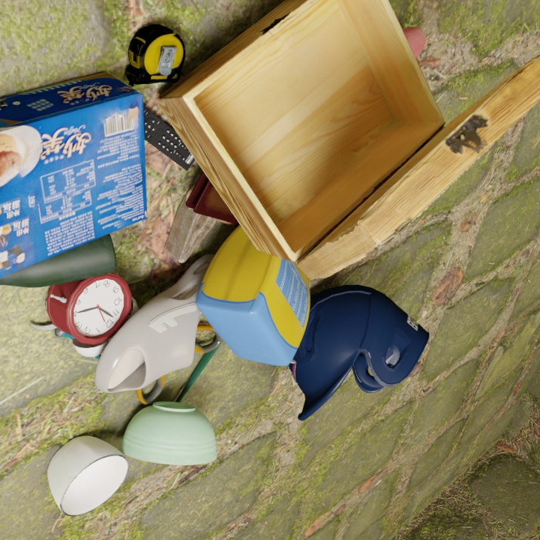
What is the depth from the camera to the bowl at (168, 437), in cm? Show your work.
Opposite edges: (122, 437), (215, 436)
Physical size parallel to the image plane ~ 14.4 cm
Size in pixels = sqrt((215 - 122)**2 + (437 - 436)**2) = 93 px
Focal length ~ 690 px
Depth = focal length * physical size / size in pixels = 690 * 14.4 / 93 = 106.8 cm
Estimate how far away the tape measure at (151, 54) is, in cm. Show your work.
Opposite edges: (154, 23), (154, 83)
Physical size parallel to the image plane ~ 6.3 cm
Size in pixels = 83 - 23 = 60 px
Depth = focal length * physical size / size in pixels = 690 * 6.3 / 60 = 72.5 cm
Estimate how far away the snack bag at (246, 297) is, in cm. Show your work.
Opposite edges: (206, 270), (303, 336)
Physical size parallel to the image plane ~ 16.3 cm
Size in pixels = sqrt((303 - 206)**2 + (336 - 270)**2) = 117 px
Depth = focal length * physical size / size in pixels = 690 * 16.3 / 117 = 96.1 cm
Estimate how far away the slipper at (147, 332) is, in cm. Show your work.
Opposite edges: (212, 255), (99, 389)
Physical size parallel to the image plane ~ 23.4 cm
Size in pixels = sqrt((212 - 99)**2 + (389 - 255)**2) = 175 px
Depth = focal length * physical size / size in pixels = 690 * 23.4 / 175 = 92.3 cm
